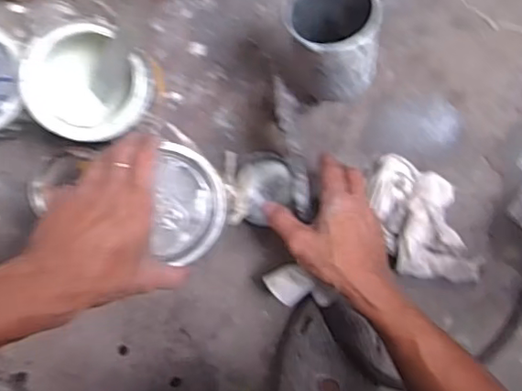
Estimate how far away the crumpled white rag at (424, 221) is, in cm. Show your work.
Opposite edges: (397, 154), (441, 279)
Actual size ~ 14.7 cm
Size in pixels = sqrt((441 - 397)**2 + (279 - 154)**2) = 133 px
Focal length ~ 580 px
Distance = focal length * actual size / size in pixels = 580 * 14.7 / 133 = 64.1 cm
